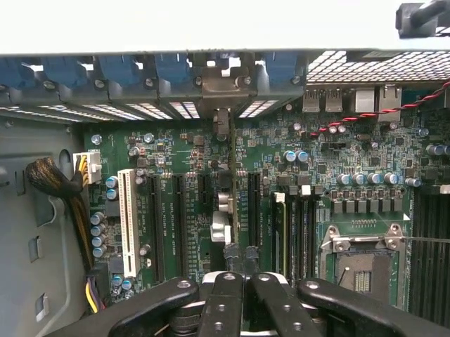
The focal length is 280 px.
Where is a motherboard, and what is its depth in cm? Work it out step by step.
Position in the image: (320, 201)
Opposite edges: (89, 198), (413, 206)
Apparent span = √((413 - 89)² + (206 - 198)²) = 324 px
Physical span ≈ 27.5 cm
Depth = focal length · physical span / apparent span = 280 · 27.5 / 324 = 23.8 cm
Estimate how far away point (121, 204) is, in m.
0.215
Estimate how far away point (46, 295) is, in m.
0.180
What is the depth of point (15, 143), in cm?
15.5
